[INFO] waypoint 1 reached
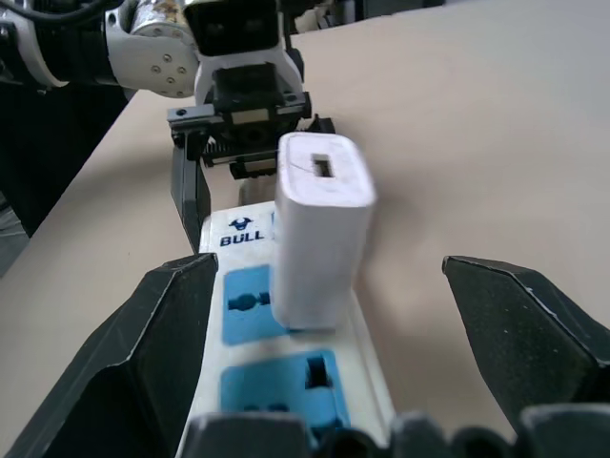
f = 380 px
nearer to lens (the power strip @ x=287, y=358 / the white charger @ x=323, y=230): the white charger
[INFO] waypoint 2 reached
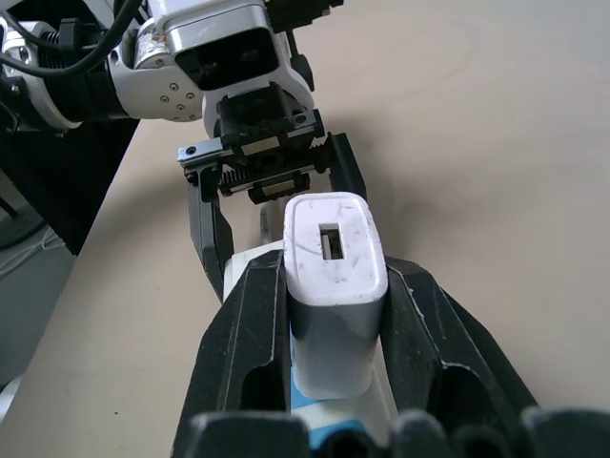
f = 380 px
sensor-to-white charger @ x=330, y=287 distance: 8.1 cm
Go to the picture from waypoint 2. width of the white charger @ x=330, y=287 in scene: 2.0 cm
